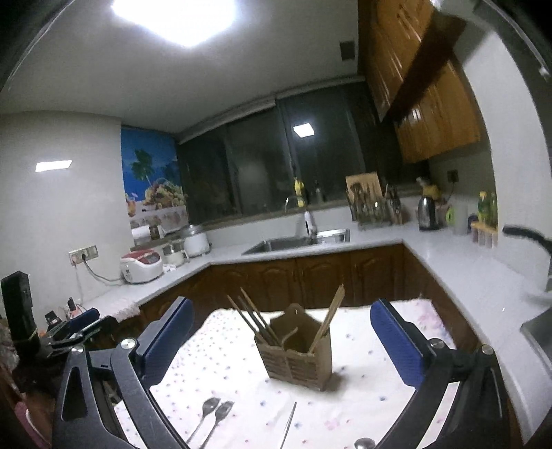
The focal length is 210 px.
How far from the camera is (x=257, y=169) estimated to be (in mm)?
2010

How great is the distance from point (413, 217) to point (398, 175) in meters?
0.41

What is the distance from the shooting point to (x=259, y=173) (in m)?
2.01

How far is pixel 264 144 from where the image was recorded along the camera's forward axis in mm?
1951

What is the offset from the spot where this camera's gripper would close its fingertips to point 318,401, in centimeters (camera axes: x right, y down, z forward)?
(7.6, 28.9, 19.3)

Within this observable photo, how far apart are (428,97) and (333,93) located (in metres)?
1.18

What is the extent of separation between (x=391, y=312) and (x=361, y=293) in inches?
50.38

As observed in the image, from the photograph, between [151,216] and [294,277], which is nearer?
[294,277]

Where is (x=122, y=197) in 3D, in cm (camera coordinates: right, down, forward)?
(-129.2, -32.4, 138.8)

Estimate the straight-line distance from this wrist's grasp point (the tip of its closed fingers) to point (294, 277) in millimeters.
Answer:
1245

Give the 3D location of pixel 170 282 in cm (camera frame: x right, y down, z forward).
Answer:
(-67.8, 28.5, 117.8)

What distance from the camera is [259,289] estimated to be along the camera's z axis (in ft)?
4.72

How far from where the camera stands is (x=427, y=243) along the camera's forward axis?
2.951 feet

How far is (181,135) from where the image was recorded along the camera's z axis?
2.15m

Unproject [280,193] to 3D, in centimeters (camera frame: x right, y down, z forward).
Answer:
(1.3, -40.1, 198.0)

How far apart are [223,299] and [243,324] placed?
0.96 metres

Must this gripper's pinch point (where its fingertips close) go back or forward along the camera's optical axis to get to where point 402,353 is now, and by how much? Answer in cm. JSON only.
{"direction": "back", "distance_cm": 6.0}

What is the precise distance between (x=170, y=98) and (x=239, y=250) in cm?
150.2

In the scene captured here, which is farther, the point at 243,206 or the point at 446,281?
the point at 243,206

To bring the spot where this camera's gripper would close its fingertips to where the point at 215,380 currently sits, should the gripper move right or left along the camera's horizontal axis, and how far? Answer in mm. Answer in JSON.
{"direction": "left", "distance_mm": 158}

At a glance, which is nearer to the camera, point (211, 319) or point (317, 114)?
point (211, 319)

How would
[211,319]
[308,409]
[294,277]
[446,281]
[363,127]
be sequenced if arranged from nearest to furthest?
[308,409], [446,281], [211,319], [294,277], [363,127]

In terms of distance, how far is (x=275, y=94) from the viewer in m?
1.79

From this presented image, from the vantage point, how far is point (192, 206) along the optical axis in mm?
2272

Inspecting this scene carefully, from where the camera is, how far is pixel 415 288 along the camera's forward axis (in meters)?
0.88

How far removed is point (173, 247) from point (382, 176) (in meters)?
1.88

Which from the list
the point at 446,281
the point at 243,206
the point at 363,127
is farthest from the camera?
the point at 243,206
